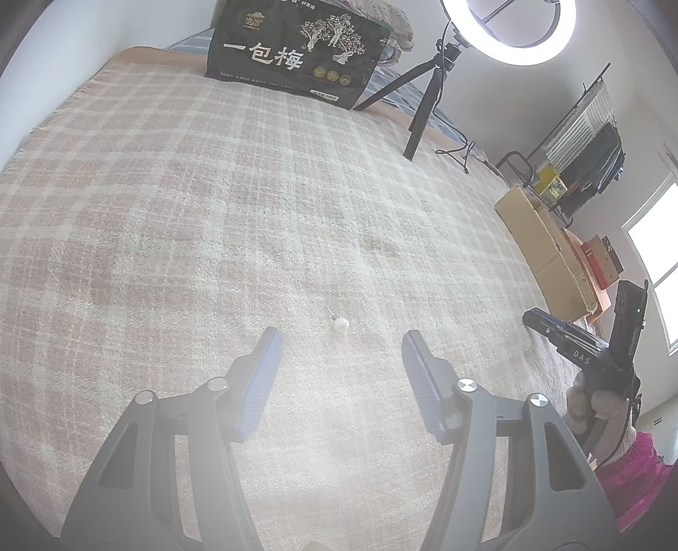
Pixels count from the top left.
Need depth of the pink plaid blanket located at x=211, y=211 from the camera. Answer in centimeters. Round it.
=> It's about 15 centimeters away.
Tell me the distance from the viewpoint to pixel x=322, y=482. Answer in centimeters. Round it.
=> About 9 centimeters.
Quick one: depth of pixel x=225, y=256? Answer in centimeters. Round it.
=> Close to 13 centimeters.
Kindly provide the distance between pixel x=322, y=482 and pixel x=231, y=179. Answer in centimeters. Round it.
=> 19 centimeters or so.
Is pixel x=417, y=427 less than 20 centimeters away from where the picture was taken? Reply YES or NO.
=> YES.
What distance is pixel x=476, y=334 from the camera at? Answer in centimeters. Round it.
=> Around 20 centimeters.
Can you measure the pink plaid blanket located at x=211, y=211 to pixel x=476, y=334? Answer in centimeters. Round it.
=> Around 22 centimeters.
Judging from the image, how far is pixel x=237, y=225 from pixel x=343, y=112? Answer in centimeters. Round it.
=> About 28 centimeters apart.
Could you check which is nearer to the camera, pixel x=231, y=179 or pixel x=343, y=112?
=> Pixel x=231, y=179 is closer.
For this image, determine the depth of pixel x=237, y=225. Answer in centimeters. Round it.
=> Maybe 15 centimeters.
